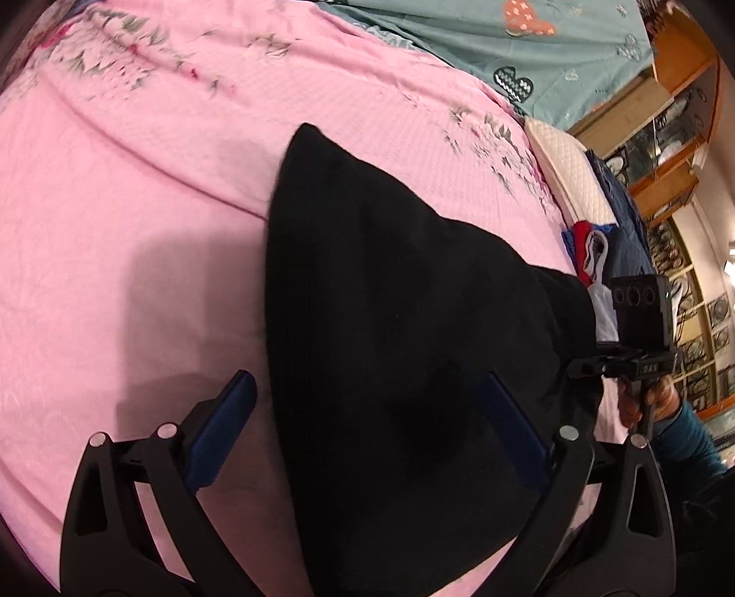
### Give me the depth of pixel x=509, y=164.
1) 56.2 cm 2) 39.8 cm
2

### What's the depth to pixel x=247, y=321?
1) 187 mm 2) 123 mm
2

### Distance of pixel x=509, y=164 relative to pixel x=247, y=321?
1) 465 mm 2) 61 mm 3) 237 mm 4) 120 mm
1

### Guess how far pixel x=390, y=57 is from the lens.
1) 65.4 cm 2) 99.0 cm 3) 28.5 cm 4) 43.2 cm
3

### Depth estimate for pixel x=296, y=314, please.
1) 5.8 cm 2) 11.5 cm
2

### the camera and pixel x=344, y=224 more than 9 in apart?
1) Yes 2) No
2

